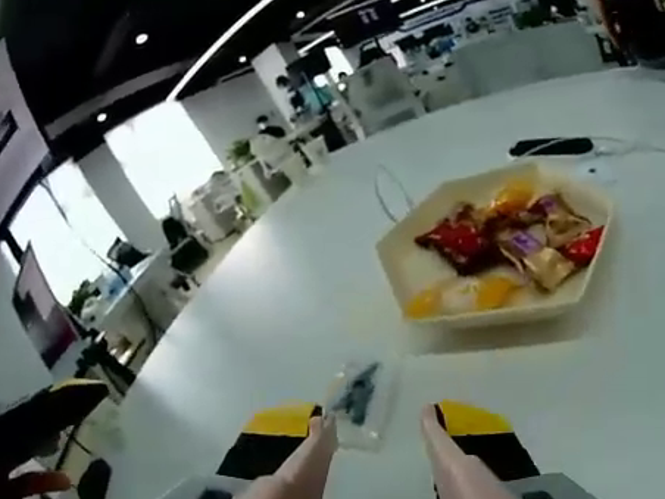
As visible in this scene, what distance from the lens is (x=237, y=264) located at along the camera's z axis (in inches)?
24.19

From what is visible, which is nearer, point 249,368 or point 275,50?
point 249,368

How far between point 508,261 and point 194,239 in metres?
2.23

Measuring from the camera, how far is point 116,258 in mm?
3619

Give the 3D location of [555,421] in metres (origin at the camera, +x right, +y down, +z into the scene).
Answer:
(0.115, 0.092, 0.115)

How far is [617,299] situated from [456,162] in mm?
350

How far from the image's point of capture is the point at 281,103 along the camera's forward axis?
5882mm

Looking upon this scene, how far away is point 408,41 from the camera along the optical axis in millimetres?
5185

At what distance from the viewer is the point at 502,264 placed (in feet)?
0.72

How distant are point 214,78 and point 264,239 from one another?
6.21 metres

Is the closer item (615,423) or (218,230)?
(615,423)

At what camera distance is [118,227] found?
153.85 inches

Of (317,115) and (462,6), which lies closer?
(317,115)

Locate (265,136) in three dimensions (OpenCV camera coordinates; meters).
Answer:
(-0.758, -1.231, 3.213)

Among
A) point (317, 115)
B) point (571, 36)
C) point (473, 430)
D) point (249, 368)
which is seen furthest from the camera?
point (317, 115)

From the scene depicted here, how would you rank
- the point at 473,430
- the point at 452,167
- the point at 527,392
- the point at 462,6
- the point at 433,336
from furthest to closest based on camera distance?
the point at 462,6 → the point at 452,167 → the point at 433,336 → the point at 527,392 → the point at 473,430

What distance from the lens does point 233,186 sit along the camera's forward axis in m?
4.21

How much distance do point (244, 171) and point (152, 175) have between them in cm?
203.4

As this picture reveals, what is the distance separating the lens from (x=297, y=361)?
0.28 m

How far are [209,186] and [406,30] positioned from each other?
4861mm

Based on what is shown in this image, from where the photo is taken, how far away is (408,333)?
23.3 cm

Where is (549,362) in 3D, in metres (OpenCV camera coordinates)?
(0.127, 0.068, 0.144)

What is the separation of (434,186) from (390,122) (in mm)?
1737
